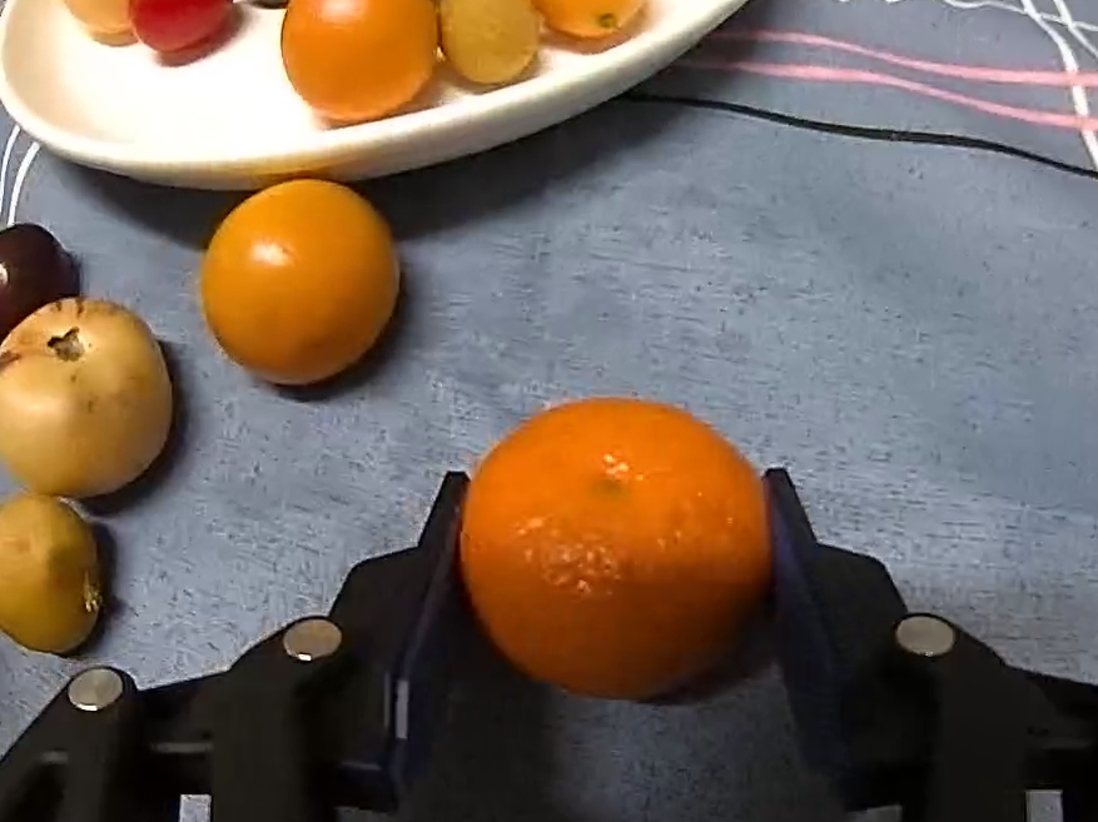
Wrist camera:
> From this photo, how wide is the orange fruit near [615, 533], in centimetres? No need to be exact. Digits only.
4
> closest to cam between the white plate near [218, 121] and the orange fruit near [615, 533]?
orange fruit
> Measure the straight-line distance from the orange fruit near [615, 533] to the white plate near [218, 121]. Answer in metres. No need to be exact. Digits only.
0.15
